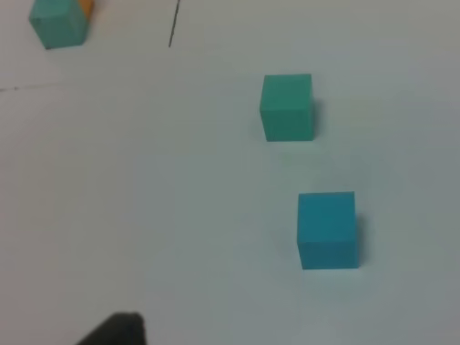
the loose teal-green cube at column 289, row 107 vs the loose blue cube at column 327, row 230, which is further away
The loose teal-green cube.
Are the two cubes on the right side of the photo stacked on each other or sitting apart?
They are sitting apart on the surface.
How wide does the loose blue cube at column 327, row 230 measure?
About 1.6 inches.
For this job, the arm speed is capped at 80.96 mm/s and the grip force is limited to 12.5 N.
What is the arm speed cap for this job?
The arm speed is capped at 80.96 mm/s.
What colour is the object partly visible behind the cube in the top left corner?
Orange
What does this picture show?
A pale, flat surface seen from above holds a green cube and a blue cube, with another teal-green cube and part of an orange object at the top left and a blurry dark shape at the bottom left.
